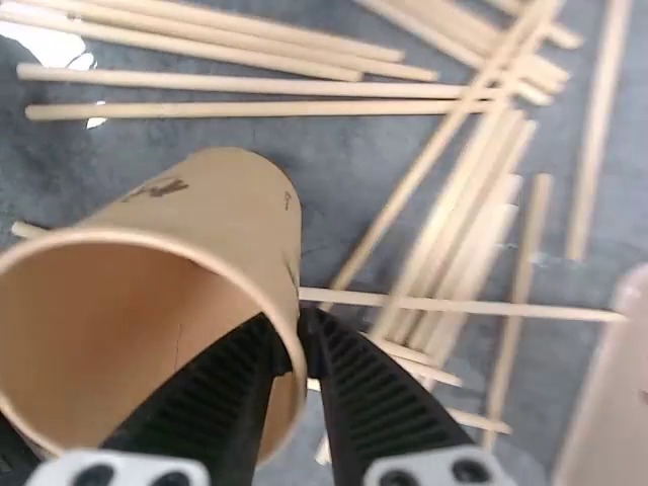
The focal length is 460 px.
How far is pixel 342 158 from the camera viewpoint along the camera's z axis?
20.2cm

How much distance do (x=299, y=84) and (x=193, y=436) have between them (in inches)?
5.68

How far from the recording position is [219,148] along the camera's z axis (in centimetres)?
19.1

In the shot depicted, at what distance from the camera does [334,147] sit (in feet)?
0.657

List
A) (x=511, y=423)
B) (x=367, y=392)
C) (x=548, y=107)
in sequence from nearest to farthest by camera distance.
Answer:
(x=367, y=392), (x=548, y=107), (x=511, y=423)

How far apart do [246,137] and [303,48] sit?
4.3 centimetres

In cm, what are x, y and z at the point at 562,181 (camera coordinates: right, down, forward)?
(10.8, -2.9, 21.7)

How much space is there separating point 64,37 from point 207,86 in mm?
56

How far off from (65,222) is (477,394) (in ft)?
0.699

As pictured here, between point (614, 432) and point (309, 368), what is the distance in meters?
0.191

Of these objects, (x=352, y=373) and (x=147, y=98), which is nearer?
(x=352, y=373)

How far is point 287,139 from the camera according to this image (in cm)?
19.7

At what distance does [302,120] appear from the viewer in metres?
0.196

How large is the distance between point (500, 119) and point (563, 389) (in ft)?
0.485

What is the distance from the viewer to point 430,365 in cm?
22.4

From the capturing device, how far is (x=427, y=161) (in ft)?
0.663

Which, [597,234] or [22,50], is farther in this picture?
[597,234]

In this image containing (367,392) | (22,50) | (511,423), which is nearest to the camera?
(367,392)

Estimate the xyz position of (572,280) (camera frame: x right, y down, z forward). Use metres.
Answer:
(0.120, 0.019, 0.231)

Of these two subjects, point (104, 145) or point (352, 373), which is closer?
point (352, 373)

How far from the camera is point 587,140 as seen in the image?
211 millimetres

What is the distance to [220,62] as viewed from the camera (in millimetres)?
185

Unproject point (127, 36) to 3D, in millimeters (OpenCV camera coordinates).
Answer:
(-79, -79, 176)
